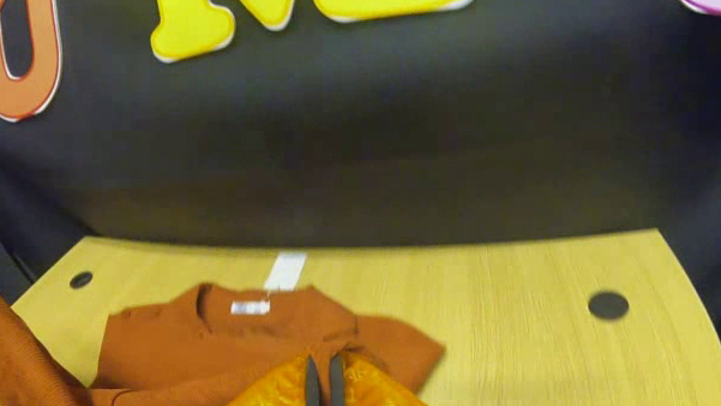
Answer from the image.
More than 65 centimeters between the camera and the surface at x=289, y=351? True or false?
False
Nearer to camera: the surface at x=307, y=40, or the surface at x=120, y=161? Tell me briefly.
It's the surface at x=307, y=40.
depth of the surface at x=88, y=206
In centimeters, please. Tell me briefly.
It's 59.1 centimeters away.
How much distance lies between the surface at x=492, y=63 and the surface at x=419, y=317, point to point? In centimeters, please. Tell me briefly.
It's about 33.9 centimeters.
